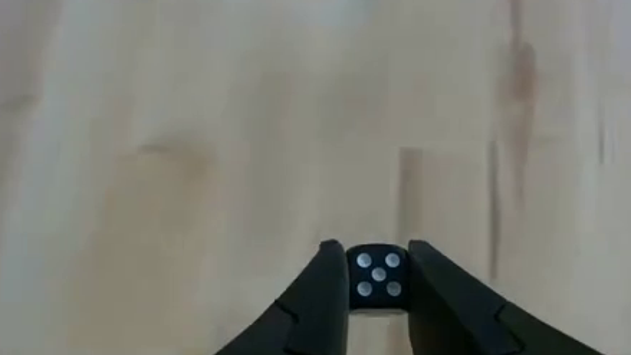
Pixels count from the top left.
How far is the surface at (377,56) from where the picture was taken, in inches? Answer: The surface at (377,56) sits about 9.2 in away.
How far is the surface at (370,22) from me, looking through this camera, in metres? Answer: 0.240 m, roughly.
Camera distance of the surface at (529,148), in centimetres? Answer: It's roughly 22.1 cm from the lens.
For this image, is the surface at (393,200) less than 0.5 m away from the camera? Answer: yes
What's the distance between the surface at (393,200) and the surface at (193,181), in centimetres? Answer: About 9.2 cm.
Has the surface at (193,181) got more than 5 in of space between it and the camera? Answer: yes
